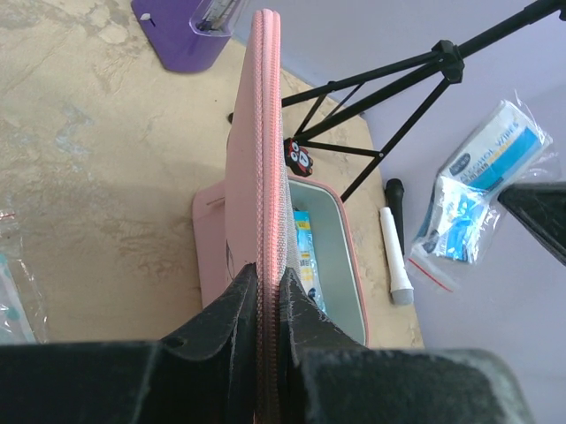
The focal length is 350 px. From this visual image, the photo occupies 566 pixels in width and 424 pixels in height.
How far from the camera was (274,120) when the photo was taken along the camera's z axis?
0.14 m

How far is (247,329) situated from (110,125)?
373 mm

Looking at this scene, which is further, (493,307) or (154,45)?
(493,307)

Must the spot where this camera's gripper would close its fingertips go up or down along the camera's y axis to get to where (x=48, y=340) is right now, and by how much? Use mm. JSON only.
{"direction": "down", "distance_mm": 78}

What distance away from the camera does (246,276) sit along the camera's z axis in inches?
4.84

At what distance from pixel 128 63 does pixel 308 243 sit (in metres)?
0.35

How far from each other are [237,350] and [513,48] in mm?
974

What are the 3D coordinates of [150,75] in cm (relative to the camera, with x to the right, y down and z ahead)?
(-17.8, -18.0, 44.2)

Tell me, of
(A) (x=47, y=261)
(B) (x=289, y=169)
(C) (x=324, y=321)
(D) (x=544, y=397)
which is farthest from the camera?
(D) (x=544, y=397)

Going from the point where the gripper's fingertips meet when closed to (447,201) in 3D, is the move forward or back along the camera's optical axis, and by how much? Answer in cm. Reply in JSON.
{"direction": "forward", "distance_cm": 5.4}

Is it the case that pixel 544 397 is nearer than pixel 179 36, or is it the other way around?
pixel 179 36

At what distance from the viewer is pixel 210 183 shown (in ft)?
1.53

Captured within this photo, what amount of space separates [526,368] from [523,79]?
24.81 inches

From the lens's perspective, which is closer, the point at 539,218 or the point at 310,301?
the point at 310,301

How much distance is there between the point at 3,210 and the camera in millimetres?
281

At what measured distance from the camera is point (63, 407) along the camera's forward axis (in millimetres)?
29

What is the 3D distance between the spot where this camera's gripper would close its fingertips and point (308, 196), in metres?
0.40

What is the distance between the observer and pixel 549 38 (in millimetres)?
737

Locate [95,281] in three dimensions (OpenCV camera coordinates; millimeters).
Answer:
(-180, 62, 318)

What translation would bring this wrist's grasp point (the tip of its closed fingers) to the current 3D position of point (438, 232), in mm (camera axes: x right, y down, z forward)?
(95, -14, 51)

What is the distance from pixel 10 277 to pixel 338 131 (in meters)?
0.70

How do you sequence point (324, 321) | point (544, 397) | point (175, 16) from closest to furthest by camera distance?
point (324, 321) < point (175, 16) < point (544, 397)

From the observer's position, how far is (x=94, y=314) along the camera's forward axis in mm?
309

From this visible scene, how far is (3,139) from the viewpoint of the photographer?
0.30m

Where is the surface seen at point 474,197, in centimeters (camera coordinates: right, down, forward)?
(11.2, -1.1, 20.7)

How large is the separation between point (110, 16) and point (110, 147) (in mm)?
183

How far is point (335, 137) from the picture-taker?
801 millimetres
